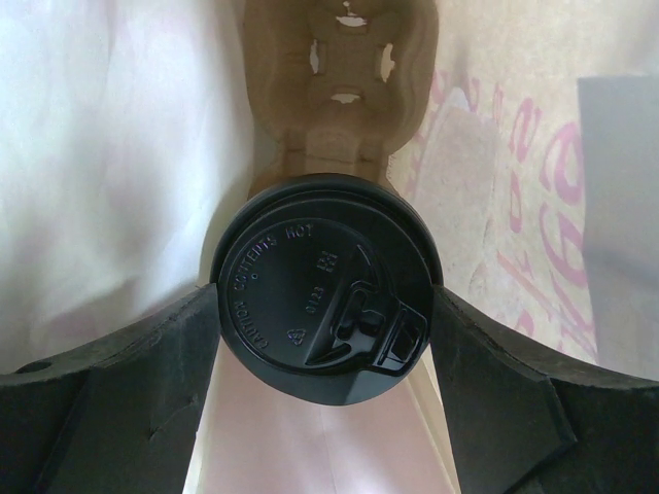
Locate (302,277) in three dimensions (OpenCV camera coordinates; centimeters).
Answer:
(-1.2, 1.1, 14.0)

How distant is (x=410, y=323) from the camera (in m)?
0.142

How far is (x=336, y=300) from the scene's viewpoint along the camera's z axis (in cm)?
13.7

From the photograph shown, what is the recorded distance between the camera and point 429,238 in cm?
14.0

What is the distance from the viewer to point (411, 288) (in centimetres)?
14.0

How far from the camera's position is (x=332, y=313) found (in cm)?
11.3

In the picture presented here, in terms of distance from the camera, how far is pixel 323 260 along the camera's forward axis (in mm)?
139

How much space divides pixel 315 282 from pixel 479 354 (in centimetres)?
6.2

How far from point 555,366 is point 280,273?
0.292 feet

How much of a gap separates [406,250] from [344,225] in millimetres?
23

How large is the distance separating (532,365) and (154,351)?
0.269 ft

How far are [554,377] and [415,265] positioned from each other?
0.071 m

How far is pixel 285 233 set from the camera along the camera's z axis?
137 millimetres

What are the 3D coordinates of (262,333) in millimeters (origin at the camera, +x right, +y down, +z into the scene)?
(-26, 31, 142)

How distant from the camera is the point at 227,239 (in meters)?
0.141

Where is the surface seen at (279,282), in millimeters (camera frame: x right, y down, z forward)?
(-20, 13, 141)

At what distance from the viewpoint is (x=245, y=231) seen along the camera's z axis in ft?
0.451
